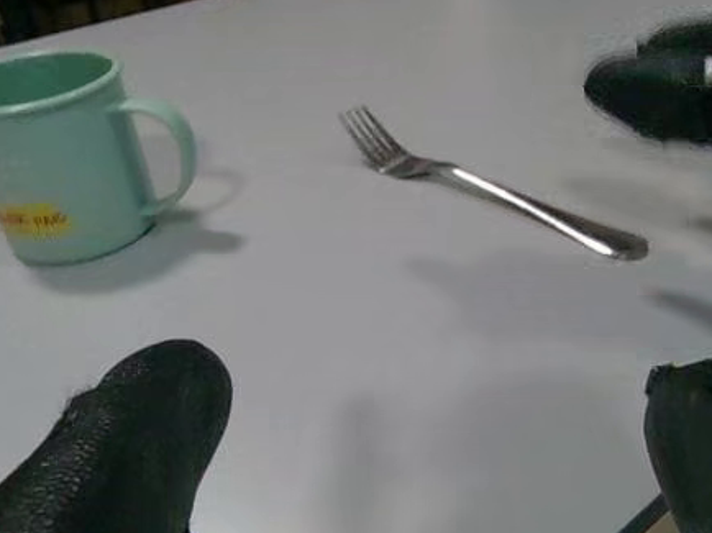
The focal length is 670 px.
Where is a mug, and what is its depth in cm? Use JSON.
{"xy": [40, 123], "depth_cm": 27.0}
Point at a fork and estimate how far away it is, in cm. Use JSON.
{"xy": [383, 153], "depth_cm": 38.0}
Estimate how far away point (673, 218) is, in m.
0.313
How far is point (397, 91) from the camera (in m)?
0.446
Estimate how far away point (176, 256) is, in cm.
31.8
